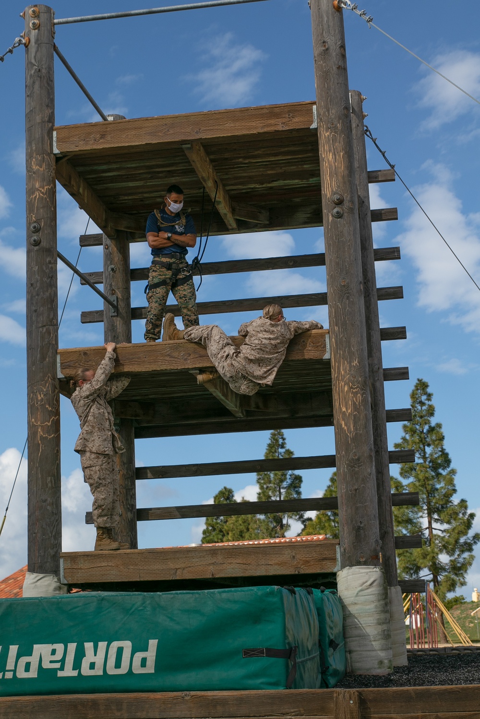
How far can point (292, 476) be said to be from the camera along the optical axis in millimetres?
36031

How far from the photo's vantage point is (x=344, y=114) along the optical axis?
1041cm

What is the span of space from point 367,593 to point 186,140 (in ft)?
18.9

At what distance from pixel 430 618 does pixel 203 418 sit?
19.0 meters

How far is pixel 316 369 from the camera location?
11.0 m

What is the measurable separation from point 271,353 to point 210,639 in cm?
435

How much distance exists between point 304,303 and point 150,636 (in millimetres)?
7956

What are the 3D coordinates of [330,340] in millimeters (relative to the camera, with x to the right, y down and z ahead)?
(1048, -221, 10023)

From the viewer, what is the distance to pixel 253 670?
607cm

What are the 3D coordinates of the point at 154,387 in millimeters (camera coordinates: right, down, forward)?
(-1177, 388, 11898)

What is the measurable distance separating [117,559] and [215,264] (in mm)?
5644

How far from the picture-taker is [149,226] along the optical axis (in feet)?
37.1

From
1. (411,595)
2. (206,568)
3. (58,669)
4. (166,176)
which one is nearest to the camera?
(58,669)

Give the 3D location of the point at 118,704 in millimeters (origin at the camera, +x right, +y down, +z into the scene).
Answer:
(-795, 2257, 5629)

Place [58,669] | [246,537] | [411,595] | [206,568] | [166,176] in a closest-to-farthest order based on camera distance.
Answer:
[58,669] → [206,568] → [166,176] → [411,595] → [246,537]

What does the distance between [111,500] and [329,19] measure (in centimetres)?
646

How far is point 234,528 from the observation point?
120 feet

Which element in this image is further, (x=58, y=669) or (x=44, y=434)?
(x=44, y=434)

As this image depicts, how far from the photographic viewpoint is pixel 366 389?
9805 mm

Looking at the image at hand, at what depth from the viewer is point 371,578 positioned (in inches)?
365

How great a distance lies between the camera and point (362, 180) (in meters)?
13.4

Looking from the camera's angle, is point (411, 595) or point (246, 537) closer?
point (411, 595)

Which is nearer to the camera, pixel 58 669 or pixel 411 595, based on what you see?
pixel 58 669
